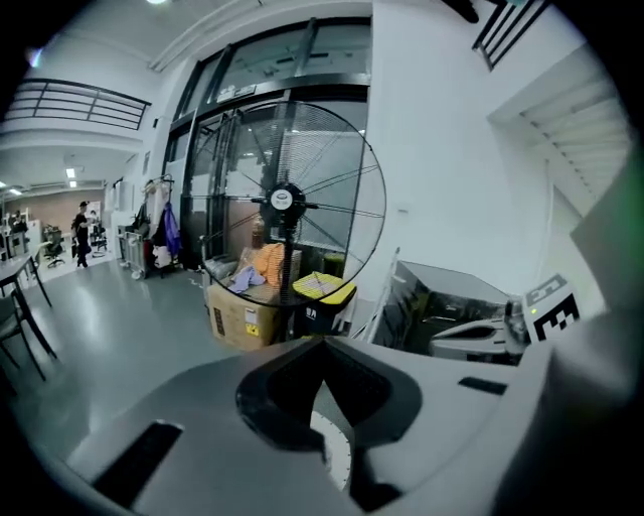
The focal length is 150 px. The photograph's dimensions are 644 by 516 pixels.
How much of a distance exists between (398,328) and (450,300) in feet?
0.980

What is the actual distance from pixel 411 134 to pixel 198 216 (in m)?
2.757

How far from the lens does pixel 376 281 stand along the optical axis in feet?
4.071

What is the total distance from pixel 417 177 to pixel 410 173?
6.4 centimetres

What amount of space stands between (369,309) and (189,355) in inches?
55.81

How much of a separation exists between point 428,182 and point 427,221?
1.007 feet

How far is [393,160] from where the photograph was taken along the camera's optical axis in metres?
0.988

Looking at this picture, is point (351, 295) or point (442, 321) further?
point (351, 295)

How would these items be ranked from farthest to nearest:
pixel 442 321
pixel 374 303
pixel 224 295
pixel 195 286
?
pixel 195 286, pixel 374 303, pixel 224 295, pixel 442 321

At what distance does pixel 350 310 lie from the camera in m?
1.309

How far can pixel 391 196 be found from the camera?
1062 millimetres

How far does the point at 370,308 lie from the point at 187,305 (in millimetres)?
1847

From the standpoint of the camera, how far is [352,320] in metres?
1.175

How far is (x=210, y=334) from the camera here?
41.93 inches

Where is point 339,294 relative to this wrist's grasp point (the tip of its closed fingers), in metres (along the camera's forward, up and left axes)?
(0.951, -0.186, -0.137)

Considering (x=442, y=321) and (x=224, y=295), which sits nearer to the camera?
(x=442, y=321)

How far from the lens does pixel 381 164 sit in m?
1.017

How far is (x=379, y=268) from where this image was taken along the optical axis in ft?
3.974

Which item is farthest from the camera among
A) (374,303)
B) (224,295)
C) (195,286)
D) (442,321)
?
(195,286)

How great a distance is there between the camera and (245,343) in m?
0.957

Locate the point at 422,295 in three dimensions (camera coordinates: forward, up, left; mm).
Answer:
(518, -134, -400)

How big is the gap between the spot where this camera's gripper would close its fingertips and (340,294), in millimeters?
982

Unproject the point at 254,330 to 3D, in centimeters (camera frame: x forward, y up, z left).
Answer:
(90.0, -45.0, 42.5)

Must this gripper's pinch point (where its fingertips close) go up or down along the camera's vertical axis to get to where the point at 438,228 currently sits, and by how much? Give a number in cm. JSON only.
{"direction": "up", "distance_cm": 32.0}

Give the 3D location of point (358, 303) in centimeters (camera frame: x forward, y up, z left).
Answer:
(111.6, -32.5, -30.1)

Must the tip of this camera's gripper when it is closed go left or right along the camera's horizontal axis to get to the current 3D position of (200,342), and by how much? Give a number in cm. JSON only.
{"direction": "left", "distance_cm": 96.6}
